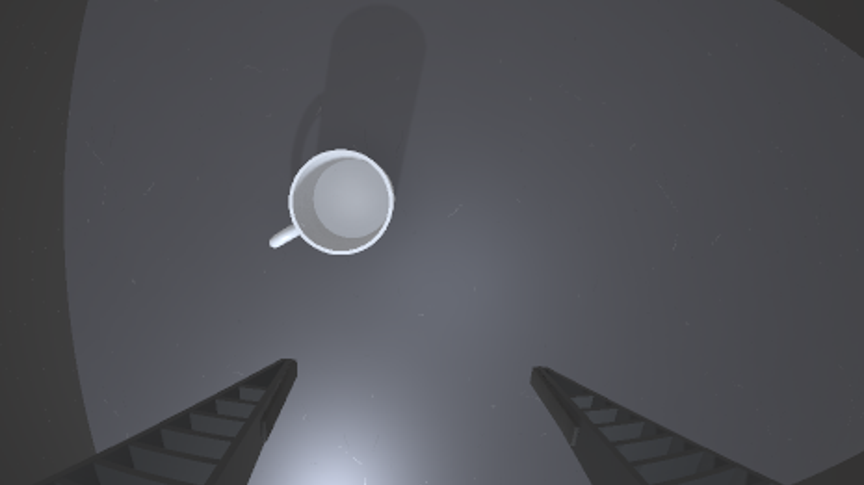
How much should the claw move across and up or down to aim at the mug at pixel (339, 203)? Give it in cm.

left by 5.8 cm; up by 3.6 cm

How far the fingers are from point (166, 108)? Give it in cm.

41.6 cm

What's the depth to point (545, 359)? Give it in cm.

42.7 cm

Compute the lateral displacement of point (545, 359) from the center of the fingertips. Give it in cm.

right by 15.9 cm

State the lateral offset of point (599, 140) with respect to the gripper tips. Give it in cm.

right by 20.8 cm

